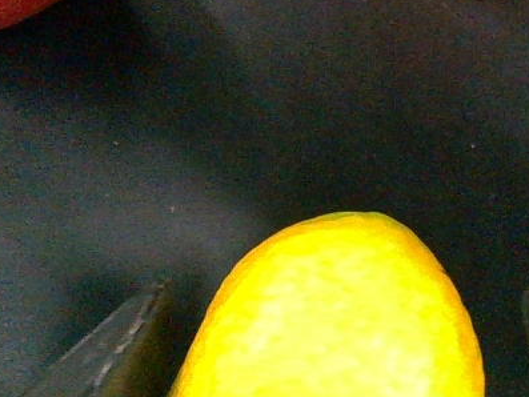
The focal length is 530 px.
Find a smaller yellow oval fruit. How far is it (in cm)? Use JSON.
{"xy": [332, 376], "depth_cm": 7.0}
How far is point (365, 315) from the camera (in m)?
0.073
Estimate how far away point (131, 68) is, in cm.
13.3
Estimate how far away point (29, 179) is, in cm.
12.4
